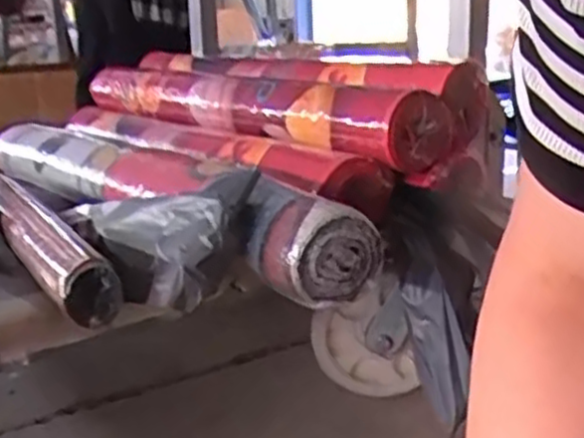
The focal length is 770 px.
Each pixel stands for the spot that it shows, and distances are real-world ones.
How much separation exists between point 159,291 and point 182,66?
63.5cm

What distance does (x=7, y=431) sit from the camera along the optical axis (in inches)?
42.30

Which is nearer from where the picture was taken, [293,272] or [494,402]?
[494,402]

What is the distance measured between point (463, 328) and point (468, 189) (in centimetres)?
15.8

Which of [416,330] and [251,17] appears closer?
[416,330]

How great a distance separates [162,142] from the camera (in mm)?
1040

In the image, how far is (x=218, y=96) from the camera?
1003 millimetres

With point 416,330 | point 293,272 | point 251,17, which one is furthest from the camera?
point 251,17

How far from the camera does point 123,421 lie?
1.031 metres

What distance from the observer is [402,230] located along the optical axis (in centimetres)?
85.8

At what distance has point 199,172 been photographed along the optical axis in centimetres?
77.1

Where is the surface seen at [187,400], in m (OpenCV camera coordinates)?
(-0.146, 0.255, 1.082)

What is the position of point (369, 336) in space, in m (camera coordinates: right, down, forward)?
(0.104, 0.157, 1.018)

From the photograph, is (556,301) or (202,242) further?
(202,242)

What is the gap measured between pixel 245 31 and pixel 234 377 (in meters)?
1.956

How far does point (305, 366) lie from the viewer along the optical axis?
44.04 inches

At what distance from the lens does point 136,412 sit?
1054 millimetres

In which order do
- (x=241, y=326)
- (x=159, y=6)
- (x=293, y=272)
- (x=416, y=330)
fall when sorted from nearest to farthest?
1. (x=293, y=272)
2. (x=416, y=330)
3. (x=241, y=326)
4. (x=159, y=6)

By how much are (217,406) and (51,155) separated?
407 millimetres

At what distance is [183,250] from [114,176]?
238mm

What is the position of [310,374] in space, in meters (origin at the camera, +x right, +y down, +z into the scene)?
(0.027, 0.224, 1.103)

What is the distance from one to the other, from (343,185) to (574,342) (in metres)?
0.479

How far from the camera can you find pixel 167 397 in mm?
1088
